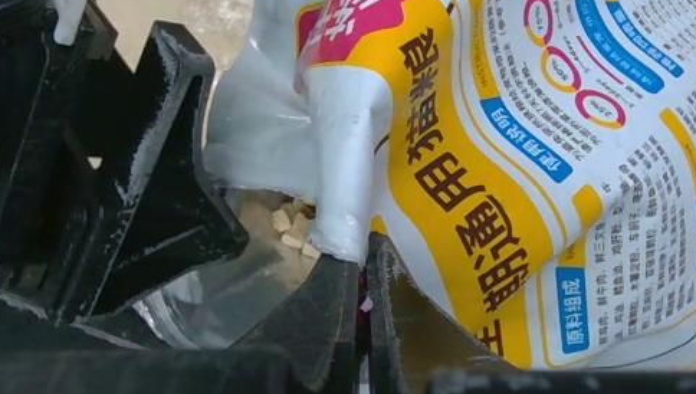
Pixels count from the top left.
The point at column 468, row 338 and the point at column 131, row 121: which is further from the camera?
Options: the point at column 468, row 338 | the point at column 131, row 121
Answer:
the point at column 131, row 121
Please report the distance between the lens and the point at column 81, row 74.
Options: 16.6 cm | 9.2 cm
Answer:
16.6 cm
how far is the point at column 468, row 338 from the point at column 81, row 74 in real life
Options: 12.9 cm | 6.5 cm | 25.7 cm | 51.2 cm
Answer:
12.9 cm
